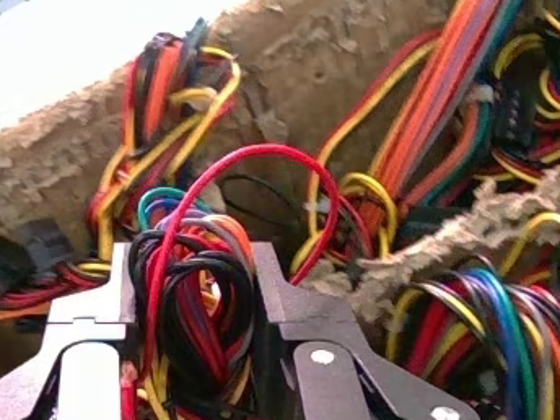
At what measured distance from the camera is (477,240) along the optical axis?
0.204 meters

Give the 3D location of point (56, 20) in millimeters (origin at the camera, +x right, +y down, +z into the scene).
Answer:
(-270, -230, 838)

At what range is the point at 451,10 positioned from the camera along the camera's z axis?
0.892 feet

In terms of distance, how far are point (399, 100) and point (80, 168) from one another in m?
0.116

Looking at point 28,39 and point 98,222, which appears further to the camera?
point 28,39

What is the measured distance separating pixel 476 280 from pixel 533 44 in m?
0.129

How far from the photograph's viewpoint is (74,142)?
249mm

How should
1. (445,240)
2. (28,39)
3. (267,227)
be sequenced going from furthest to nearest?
(28,39) → (267,227) → (445,240)

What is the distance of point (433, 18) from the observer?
27.2 centimetres

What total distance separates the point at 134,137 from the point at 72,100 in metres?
0.046

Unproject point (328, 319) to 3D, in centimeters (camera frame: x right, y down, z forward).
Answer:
(0.8, 1.8, 12.1)

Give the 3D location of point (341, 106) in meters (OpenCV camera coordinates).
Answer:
(0.021, -0.038, 0.277)

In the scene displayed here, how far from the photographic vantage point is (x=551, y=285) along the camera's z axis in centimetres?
20.6

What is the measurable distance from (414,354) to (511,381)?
0.116 feet

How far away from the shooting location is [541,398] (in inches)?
6.93

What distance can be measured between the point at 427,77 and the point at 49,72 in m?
0.623

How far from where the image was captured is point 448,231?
0.677 feet

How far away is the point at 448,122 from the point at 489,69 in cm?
3.0

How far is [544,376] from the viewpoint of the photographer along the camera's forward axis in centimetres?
17.6

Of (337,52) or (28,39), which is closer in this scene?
(337,52)

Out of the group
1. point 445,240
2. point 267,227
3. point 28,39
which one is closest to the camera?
point 445,240

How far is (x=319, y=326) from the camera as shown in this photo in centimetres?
11.9
